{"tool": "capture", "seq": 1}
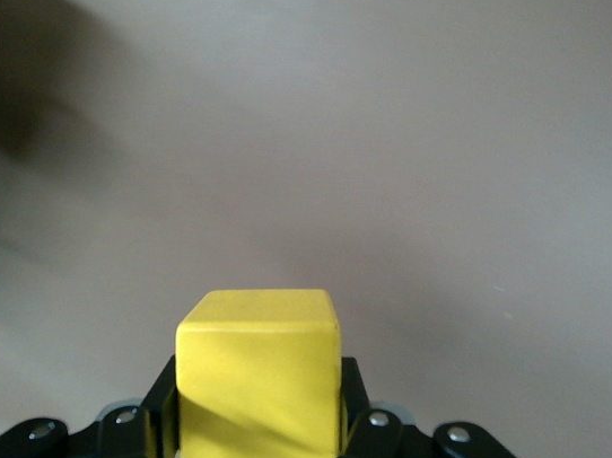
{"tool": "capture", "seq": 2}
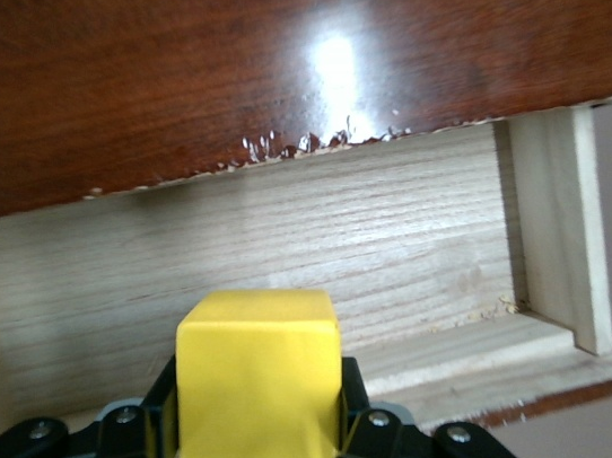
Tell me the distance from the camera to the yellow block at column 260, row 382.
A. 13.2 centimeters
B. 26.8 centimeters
A
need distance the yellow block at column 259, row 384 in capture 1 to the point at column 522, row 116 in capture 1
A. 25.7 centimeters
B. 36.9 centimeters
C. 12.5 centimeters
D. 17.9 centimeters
B
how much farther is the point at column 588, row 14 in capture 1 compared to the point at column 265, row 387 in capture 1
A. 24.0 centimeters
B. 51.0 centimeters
A
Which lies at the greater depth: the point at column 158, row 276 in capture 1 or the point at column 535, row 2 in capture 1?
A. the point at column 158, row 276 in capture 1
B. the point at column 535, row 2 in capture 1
A
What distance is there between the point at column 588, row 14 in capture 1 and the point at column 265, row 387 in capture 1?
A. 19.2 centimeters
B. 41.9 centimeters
B
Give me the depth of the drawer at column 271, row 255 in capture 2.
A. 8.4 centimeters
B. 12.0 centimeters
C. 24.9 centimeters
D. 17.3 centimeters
C
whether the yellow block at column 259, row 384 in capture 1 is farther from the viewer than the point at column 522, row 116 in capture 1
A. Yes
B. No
B
